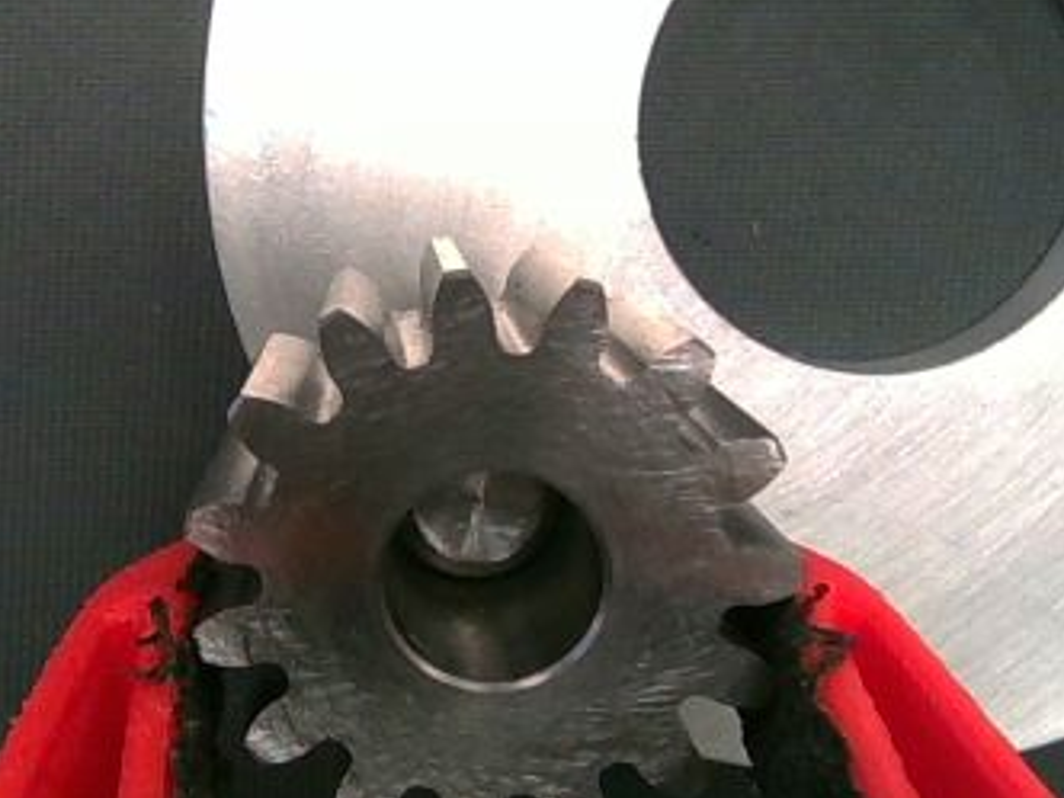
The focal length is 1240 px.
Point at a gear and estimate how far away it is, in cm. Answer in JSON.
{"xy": [431, 652], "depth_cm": 8.4}
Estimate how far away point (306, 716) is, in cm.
8.3
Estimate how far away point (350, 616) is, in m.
0.082
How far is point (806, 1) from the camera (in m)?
0.125
